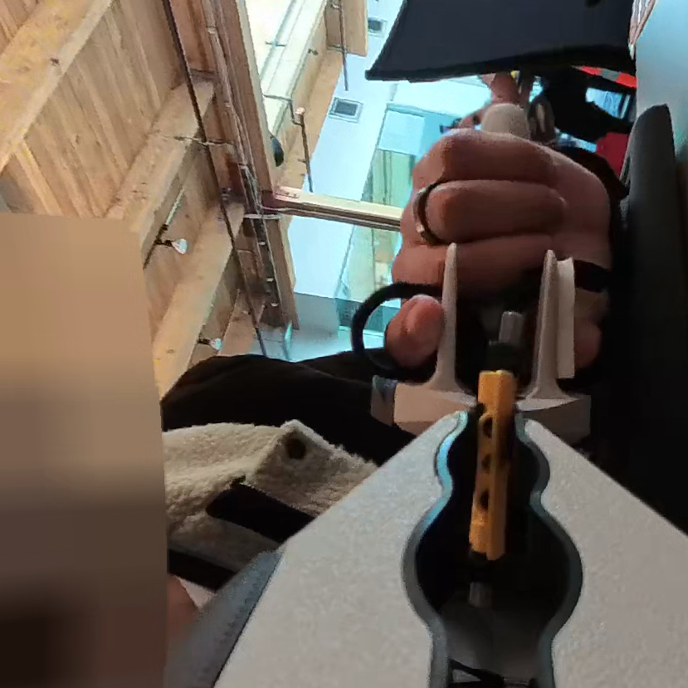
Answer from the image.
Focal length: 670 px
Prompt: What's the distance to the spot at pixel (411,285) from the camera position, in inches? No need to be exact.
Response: 10

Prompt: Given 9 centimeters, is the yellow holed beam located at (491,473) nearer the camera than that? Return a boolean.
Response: false

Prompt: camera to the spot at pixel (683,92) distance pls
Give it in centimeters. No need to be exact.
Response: 39

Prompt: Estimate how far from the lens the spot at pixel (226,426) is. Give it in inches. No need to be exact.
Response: 19

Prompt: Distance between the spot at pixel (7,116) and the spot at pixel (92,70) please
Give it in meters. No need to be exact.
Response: 1.07

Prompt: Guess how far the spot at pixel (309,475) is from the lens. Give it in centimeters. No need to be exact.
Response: 44

